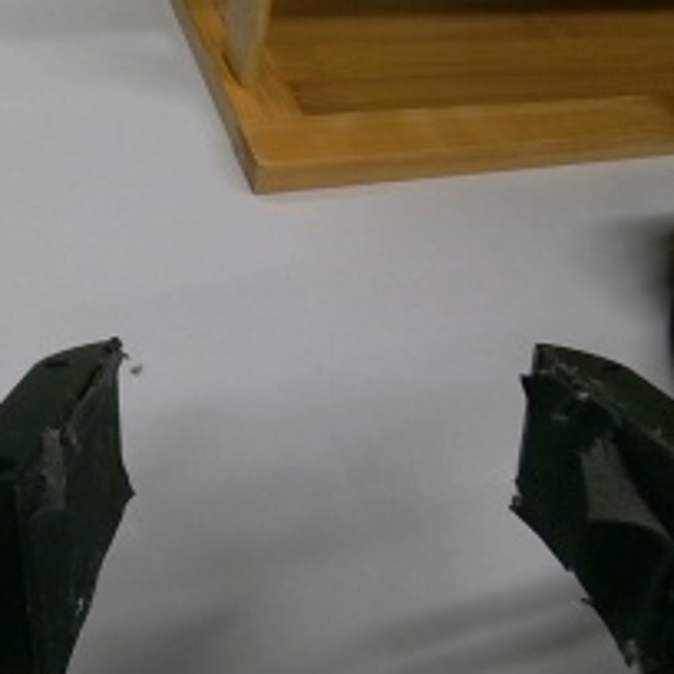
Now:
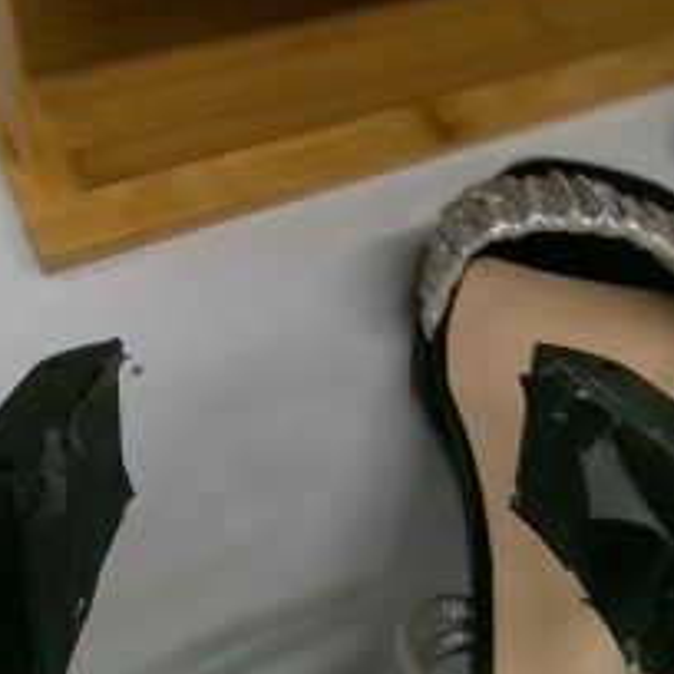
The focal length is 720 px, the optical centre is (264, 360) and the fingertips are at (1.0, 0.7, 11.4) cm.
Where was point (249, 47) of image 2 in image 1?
[473, 24]
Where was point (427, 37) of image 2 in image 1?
[661, 42]
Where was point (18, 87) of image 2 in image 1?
out of view
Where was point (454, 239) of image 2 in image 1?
out of view
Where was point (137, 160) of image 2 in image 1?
[358, 101]
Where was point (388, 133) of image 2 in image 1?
[631, 115]
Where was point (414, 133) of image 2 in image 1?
[660, 120]
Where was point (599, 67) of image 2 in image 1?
out of view
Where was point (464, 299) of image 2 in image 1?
out of view
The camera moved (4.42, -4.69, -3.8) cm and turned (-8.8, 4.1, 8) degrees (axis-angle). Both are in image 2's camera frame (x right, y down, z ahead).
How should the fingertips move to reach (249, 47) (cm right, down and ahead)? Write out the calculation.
In image 1: (473, 24)
Lens distortion: small
With the camera's turn undone = (473, 24) rotated by (8.8, -4.1, -8) degrees = (375, -140)
Shift in y = -140 - 47 = -187 px
Pixels from centre = -140 - 360 = -500 px
Depth = (focal length * move down - pixels from centre * move ahead) / shift = (720 * (-4.69) - (-500) * (-3.8)) / (-187) = (-3376.8 - 1900) / (-187) = -5276.8 / (-187) = 28.2 cm
Right of the camera = (x - centre x) * depth / focal length = (249 - 264) * 28.2 / 720 = -0.6 cm
Down from the camera = (y - centre y) * depth / focal length = (47 - 360) * 28.2 / 720 = -12.3 cm
Offset = (right, down, depth) - fingertips = (-0.6, -12.3, 28.2) - (1.0, 0.7, 11.4) = (-1.6, -13.0, 16.8) cm
Is that point where the fingertips would close? no
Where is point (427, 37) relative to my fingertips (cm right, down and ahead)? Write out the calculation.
In image 1: (661, 42)
Lens distortion: small
With the camera's turn undone = (661, 42) rotated by (8.8, -4.1, -8) degrees = (571, -140)
Shift in y = -140 - 37 = -177 px
Pixels from centre = -140 - 360 = -500 px
Depth = (focal length * move down - pixels from centre * move ahead) / shift = (720 * (-4.69) - (-500) * (-3.8)) / (-177) = (-3376.8 - 1900) / (-177) = -5276.8 / (-177) = 29.8 cm
Right of the camera = (x - centre x) * depth / focal length = (427 - 264) * 29.8 / 720 = 6.7 cm
Down from the camera = (y - centre y) * depth / focal length = (37 - 360) * 29.8 / 720 = -13.4 cm
Offset = (right, down, depth) - fingertips = (6.7, -13.4, 29.8) - (1.0, 0.7, 11.4) = (5.7, -14.1, 18.4) cm
Is that point where the fingertips would close? no
